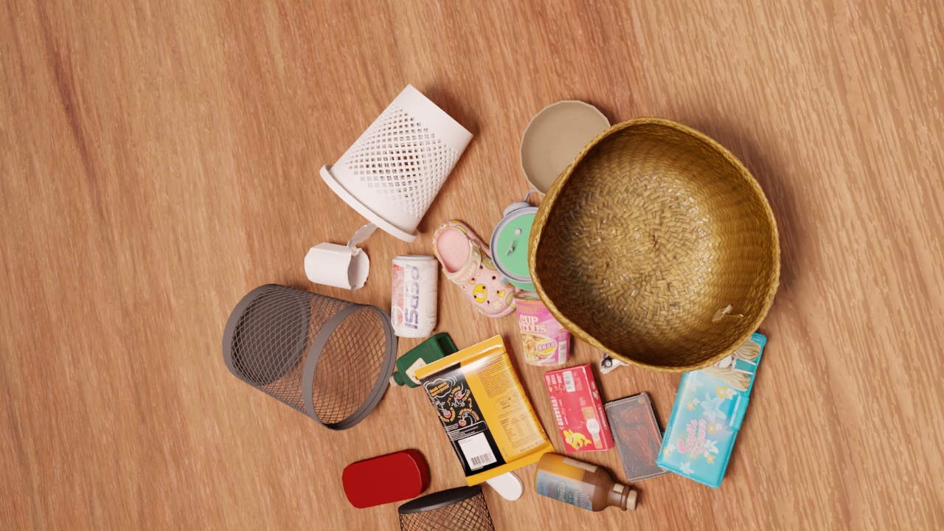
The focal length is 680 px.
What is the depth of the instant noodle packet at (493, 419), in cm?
111.9
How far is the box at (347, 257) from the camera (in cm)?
122.0
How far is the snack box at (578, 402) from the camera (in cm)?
106.3
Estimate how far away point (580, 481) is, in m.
1.020
